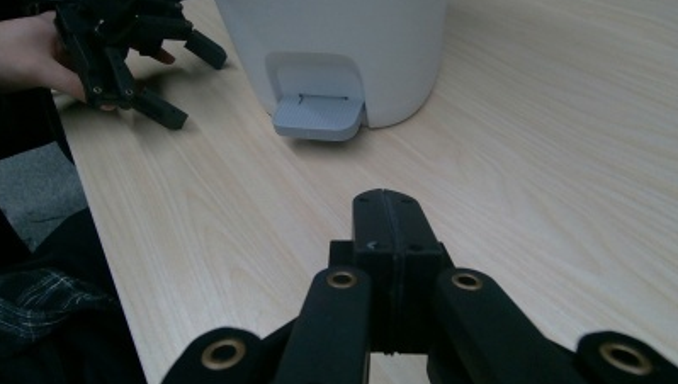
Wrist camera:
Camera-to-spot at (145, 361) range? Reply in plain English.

20.9 cm from the camera.

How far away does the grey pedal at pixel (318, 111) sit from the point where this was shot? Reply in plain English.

Looks like 28.5 cm.

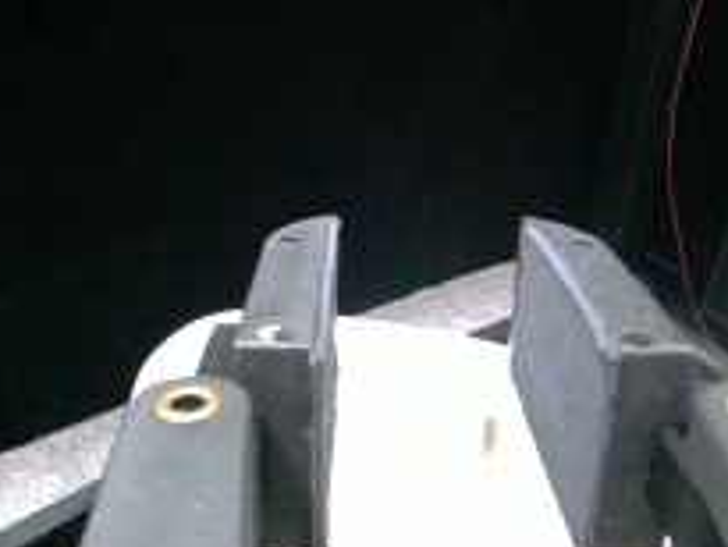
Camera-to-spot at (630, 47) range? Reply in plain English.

142.5 cm from the camera.

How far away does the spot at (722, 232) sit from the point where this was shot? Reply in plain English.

Looks like 154.2 cm.

